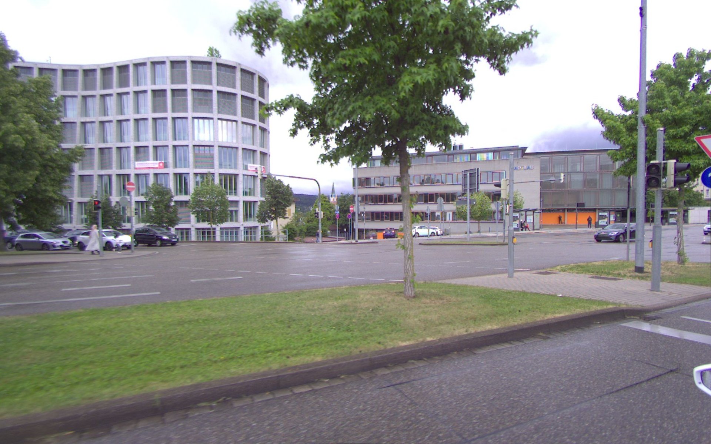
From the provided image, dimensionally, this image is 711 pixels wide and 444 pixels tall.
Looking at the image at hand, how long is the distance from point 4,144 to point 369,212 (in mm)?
57696

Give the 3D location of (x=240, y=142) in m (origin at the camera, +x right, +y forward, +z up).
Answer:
(-16.68, 51.75, 11.22)

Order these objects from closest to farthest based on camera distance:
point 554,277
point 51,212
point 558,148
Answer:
point 554,277, point 51,212, point 558,148

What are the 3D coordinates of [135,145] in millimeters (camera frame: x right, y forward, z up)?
(-30624, 50218, 10515)

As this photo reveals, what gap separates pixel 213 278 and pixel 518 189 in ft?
195

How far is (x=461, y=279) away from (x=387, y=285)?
244cm

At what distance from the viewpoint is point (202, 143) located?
49.9 m

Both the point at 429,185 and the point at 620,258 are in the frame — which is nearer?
the point at 620,258

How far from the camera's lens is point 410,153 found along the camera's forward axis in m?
7.53

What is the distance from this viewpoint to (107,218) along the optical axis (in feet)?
124

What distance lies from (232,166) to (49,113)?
100ft

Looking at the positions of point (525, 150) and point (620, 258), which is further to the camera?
point (525, 150)

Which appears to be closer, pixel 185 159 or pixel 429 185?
pixel 185 159

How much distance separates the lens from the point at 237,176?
170 feet

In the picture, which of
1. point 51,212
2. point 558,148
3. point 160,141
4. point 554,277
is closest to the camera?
point 554,277

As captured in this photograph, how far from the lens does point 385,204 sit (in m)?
69.8

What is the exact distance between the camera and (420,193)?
6754 centimetres

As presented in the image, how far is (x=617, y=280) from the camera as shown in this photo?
29.7 feet

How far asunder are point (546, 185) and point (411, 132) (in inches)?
2947

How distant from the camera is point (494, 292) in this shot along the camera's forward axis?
24.7 ft

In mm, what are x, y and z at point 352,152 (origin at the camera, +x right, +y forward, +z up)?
(-108, 6515, 1241)

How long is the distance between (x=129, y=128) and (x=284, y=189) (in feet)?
101

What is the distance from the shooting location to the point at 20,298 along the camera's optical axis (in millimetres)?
7460
